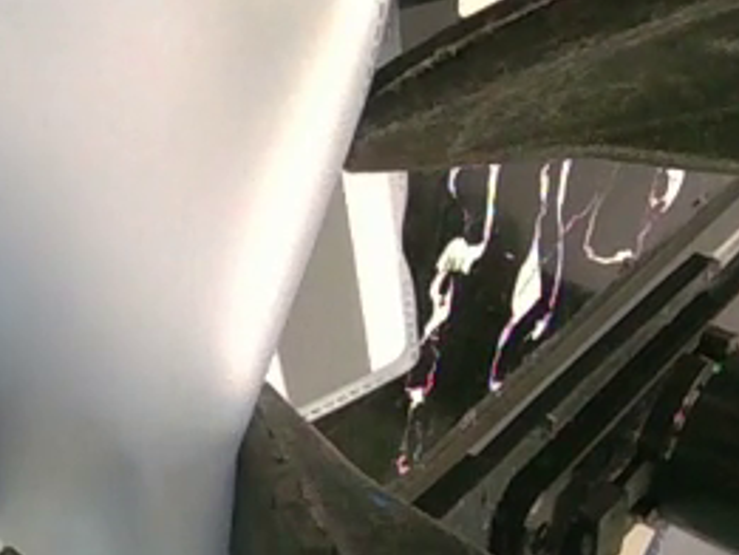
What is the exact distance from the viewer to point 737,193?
1.391 ft

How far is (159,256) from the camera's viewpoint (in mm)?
117

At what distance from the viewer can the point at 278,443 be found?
12.0cm

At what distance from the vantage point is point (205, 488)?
0.13 m

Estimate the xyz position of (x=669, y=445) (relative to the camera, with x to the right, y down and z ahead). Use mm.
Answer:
(91, 53, 411)

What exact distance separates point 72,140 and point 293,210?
22 millimetres

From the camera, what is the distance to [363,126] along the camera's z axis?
0.434 ft

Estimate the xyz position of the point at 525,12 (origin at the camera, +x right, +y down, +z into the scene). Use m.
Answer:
(0.015, -0.026, 0.125)

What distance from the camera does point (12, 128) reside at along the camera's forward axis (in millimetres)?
109

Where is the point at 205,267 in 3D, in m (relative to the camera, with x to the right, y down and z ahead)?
(-0.016, -0.001, 0.118)

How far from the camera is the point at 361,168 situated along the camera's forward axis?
136 mm

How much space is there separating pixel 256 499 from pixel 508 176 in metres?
0.16

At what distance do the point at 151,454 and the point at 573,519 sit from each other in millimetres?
273

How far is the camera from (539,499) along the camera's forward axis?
356 mm

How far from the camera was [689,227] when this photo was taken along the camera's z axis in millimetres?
396
